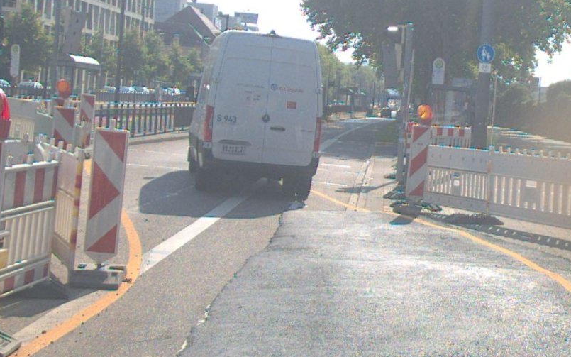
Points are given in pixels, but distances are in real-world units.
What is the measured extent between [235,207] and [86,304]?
8.31 meters

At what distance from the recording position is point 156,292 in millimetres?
10155

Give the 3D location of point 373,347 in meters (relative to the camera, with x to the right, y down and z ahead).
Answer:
(0.58, 1.06, 7.60)

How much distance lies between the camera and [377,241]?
1368 centimetres

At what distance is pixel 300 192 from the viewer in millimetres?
19790

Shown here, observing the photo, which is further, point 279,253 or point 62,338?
point 279,253

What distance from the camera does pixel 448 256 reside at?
12325 mm

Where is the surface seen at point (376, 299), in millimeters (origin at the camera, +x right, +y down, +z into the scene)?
(748, 952, 9523)

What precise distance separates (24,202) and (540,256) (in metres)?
6.26

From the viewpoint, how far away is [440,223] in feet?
53.3

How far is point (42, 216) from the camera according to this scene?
29.9 feet

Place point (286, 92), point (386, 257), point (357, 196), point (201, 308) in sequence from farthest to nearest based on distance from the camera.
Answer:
point (357, 196) → point (286, 92) → point (386, 257) → point (201, 308)

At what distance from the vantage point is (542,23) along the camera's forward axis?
194ft

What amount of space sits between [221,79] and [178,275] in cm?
787

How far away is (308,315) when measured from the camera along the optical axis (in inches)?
357

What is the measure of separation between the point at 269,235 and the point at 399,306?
226 inches

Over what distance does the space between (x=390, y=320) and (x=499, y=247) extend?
16.5 ft

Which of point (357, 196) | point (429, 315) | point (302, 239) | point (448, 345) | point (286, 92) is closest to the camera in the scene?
point (448, 345)

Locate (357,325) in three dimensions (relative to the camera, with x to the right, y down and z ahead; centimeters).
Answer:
(53, 102, 845)

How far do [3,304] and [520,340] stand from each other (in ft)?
13.1

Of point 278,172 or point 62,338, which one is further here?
point 278,172

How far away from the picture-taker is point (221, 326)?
8894 mm

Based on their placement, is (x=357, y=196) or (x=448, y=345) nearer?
(x=448, y=345)
